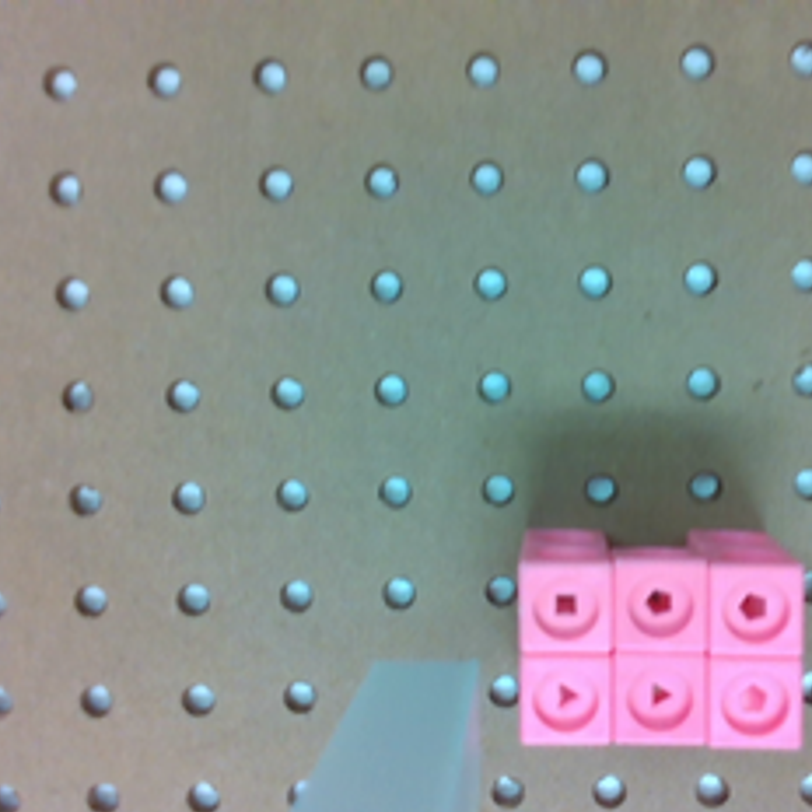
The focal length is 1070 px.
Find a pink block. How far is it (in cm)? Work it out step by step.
Pixel: (565, 691)
Edge pixels: (523, 700), (610, 700)
Span in pixels = 610 - 523 = 87 px
Physical span ≈ 1.8 cm
Distance = focal length * physical span / span in pixels = 1070 * 1.8 / 87 = 22.1 cm
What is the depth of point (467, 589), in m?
0.26
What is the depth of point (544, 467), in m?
0.26
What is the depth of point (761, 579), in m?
0.22
